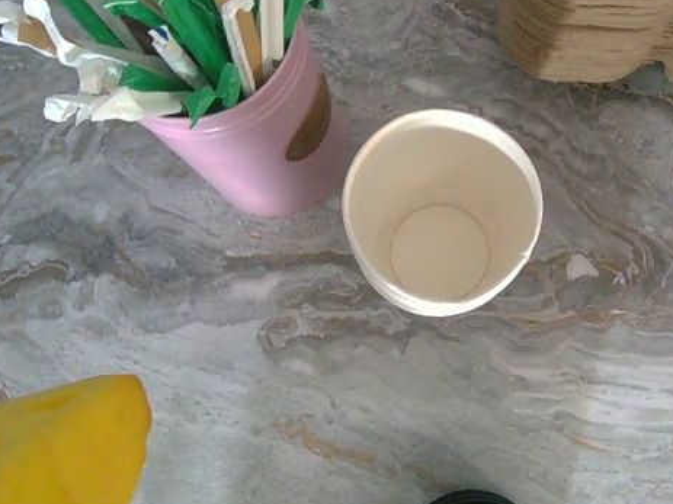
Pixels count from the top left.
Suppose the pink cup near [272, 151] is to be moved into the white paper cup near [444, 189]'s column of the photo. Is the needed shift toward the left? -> no
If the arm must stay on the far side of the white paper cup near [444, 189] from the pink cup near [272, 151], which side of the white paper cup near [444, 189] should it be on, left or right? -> right
